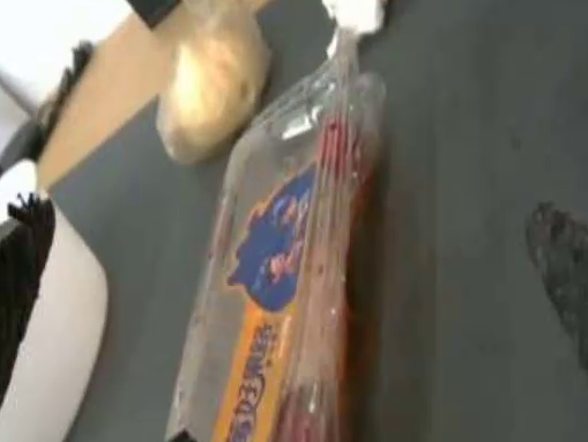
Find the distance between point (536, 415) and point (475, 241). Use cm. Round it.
6

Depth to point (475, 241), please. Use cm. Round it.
24

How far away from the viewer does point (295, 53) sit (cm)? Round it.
41

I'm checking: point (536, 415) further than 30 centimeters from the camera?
no

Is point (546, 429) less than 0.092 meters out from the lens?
no

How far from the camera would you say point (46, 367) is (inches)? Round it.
14

